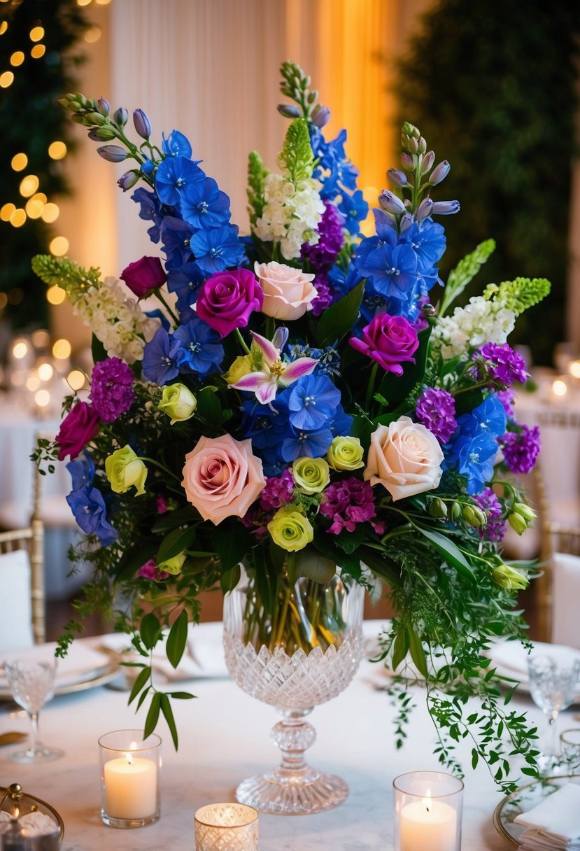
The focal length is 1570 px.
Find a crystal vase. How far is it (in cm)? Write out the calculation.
Location: (293, 674)
Edges: (281, 570), (293, 814)
Span in the image = √((293 - 281)² + (814 - 570)²) = 244 px
True span ≈ 24.1 cm
Distance from the camera = focal length · true span / span in the image = 1570 · 24.1 / 244 = 155.1 cm
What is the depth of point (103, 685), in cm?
191.5
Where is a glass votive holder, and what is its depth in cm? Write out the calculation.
Location: (129, 778)
Edges: (129, 730), (130, 826)
Span in the image = √((130 - 129)² + (826 - 730)²) = 96 px
True span ≈ 9.2 cm
Distance from the camera = focal length · true span / span in the image = 1570 · 9.2 / 96 = 150.5 cm
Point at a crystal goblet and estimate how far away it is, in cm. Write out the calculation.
Location: (552, 695)
Edges: (548, 768), (555, 658)
Span in the image = √((555 - 548)² + (768 - 658)²) = 110 px
True span ≈ 11.8 cm
Distance from the camera = focal length · true span / span in the image = 1570 · 11.8 / 110 = 168.4 cm
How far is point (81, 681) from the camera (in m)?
1.868
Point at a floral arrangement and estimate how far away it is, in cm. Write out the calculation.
Location: (303, 414)
Edges: (140, 113), (508, 787)
Span in the image = √((508 - 140)² + (787 - 113)²) = 768 px
True span ≈ 72.2 cm
Distance from the camera = focal length · true span / span in the image = 1570 · 72.2 / 768 = 147.6 cm
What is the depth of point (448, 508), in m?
1.458
